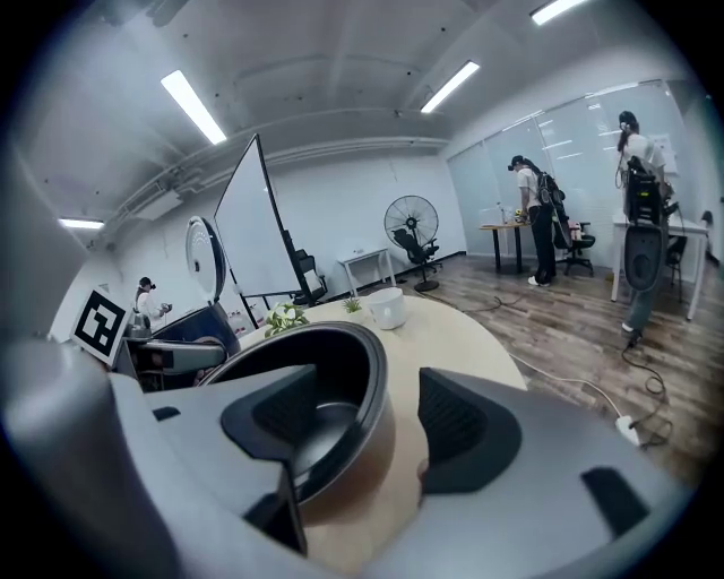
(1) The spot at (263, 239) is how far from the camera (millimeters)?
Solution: Close to 883 millimeters.
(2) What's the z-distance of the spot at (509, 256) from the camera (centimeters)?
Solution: Roughly 282.7 centimeters from the viewpoint.
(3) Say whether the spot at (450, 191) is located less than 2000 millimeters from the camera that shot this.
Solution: No
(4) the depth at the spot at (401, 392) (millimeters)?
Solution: Maybe 244 millimeters.
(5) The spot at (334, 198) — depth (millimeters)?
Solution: Looks like 3068 millimeters.
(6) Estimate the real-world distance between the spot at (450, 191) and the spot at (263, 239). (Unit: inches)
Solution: Best guess: 167.5 inches.
